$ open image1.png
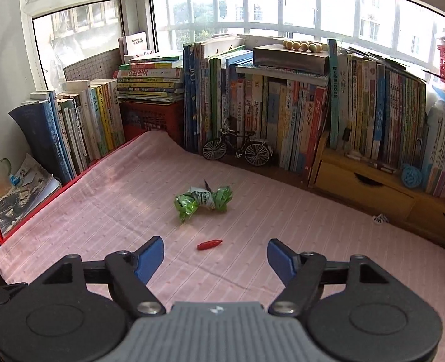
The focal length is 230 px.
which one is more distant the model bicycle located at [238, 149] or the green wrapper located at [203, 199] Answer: The model bicycle
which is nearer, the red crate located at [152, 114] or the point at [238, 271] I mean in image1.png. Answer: The point at [238, 271]
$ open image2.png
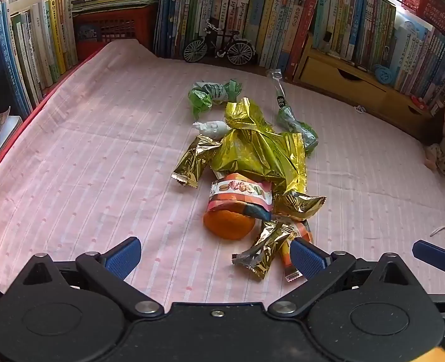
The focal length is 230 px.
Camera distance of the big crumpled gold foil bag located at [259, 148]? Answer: 0.300 m
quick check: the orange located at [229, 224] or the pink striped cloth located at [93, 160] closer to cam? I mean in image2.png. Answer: The orange
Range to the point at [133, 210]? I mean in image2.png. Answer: 0.291 m
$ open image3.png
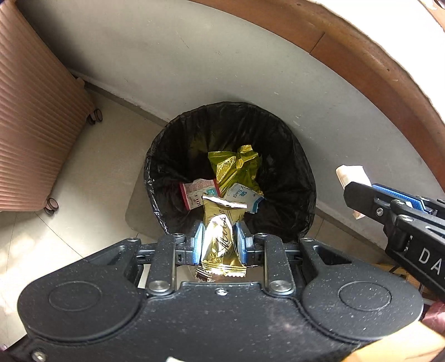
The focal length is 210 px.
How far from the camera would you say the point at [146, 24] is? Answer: 0.254 m
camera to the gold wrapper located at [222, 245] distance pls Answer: 0.135 m
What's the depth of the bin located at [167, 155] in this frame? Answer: 0.362 m
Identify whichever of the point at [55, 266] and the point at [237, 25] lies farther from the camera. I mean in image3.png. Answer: The point at [55, 266]
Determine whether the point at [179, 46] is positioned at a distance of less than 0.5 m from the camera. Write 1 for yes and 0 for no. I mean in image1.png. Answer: 0
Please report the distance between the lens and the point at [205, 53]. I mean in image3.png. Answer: 0.279 m
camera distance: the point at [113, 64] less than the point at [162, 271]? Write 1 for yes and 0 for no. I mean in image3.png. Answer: 0
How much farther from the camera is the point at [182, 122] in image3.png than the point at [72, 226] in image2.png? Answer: 0.085 m
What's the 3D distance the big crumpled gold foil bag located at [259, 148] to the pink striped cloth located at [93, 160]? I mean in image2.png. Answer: 0.248 m
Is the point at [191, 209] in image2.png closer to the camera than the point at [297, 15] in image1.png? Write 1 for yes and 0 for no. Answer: 1
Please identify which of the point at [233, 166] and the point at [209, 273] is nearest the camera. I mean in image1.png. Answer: The point at [209, 273]
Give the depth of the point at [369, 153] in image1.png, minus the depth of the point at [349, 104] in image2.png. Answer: -0.076 m
